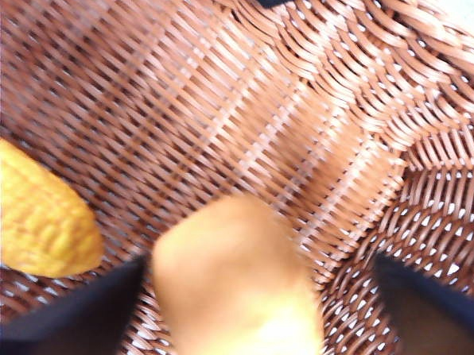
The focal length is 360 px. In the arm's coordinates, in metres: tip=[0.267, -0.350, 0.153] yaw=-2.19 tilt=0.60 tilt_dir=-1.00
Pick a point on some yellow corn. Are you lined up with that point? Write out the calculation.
Yellow corn: at (44, 214)
Where the gripper would land if it went straight down: (260, 263)
Error right in the picture ≈ -0.081 m
Error up in the picture ≈ 0.019 m
Picture right, in the arm's axes = (cos(yaw), sin(yaw)) = (cos(-2.19), sin(-2.19)) = (-0.580, -0.814)
Picture up, in the arm's axes = (-sin(yaw), cos(yaw)) = (0.814, -0.580)
Move = error right × picture right + error up × picture up = -0.081 × (-0.580, -0.814) + 0.019 × (0.814, -0.580) = (0.062, 0.055) m
New position = tip + move = (0.267, -0.350) + (0.062, 0.055) = (0.329, -0.295) m
Distance to move = √(0.062² + 0.055²) = 0.083 m
Lined up (within 0.02 m)? 0.083 ≥ 0.02, so no
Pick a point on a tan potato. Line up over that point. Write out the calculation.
Tan potato: at (239, 294)
Where the gripper would land if it went straight down: (260, 263)
Error right in the picture ≈ -0.014 m
Error up in the picture ≈ -0.008 m
Picture right, in the arm's axes = (cos(yaw), sin(yaw)) = (cos(-2.19), sin(-2.19)) = (-0.580, -0.814)
Picture up, in the arm's axes = (-sin(yaw), cos(yaw)) = (0.814, -0.580)
Move = error right × picture right + error up × picture up = -0.014 × (-0.580, -0.814) + (-0.008) × (0.814, -0.580) = (0.002, 0.016) m
New position = tip + move = (0.267, -0.350) + (0.002, 0.016) = (0.269, -0.334) m
Distance to move = √(0.002² + 0.016²) = 0.016 m
Lined up to begin with (within 0.02 m)? 0.016 < 0.02, so yes
